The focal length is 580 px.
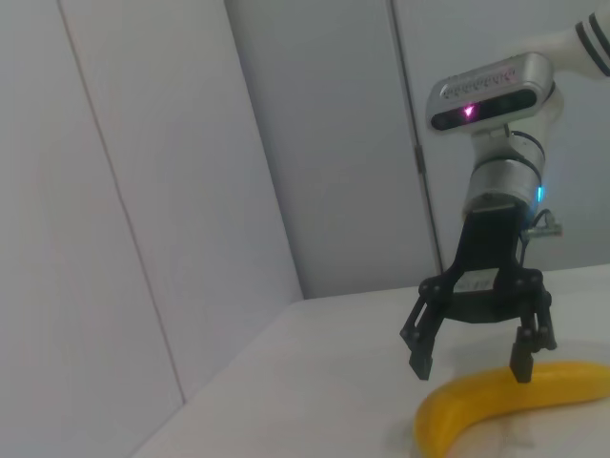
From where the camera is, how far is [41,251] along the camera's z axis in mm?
551

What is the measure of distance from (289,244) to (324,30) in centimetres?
36.8

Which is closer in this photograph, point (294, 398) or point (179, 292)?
point (294, 398)

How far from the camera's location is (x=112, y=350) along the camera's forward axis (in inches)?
24.28

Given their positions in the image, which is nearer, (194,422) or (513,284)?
(513,284)

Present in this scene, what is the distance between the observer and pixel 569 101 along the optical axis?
32.58 inches

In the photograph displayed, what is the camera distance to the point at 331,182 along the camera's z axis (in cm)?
98.3

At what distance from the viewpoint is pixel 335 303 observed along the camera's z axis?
93.8 centimetres

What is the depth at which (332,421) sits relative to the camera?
576mm

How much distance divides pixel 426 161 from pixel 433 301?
0.469 meters

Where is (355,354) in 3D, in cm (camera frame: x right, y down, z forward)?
(7.1, 15.2, 72.1)

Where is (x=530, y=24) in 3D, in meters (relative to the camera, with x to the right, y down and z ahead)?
(0.322, -0.288, 0.813)

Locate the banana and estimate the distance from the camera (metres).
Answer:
(505,401), 0.511 metres

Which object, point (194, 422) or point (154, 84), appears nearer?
point (194, 422)

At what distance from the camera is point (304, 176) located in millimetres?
998

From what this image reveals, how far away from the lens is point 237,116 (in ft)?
3.042

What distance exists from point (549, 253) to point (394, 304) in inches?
10.11
